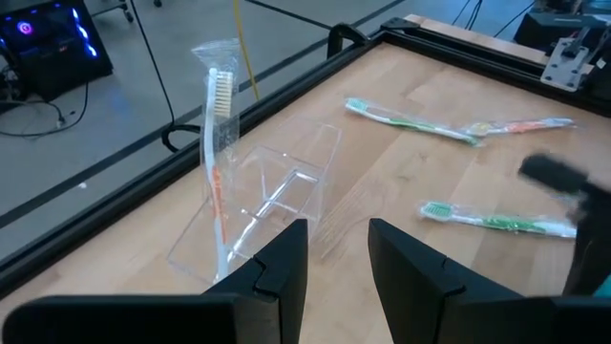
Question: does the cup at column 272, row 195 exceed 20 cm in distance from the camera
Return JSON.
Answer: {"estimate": true}

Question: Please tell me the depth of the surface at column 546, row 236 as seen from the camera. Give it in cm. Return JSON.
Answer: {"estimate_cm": 31.3}

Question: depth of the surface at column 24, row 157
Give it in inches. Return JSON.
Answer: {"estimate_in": 59.5}

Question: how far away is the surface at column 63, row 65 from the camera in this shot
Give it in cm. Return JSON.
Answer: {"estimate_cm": 184.0}

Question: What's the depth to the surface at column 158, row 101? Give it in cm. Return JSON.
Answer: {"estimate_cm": 185.3}

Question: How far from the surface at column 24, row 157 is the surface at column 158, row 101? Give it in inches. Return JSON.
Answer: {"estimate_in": 27.5}

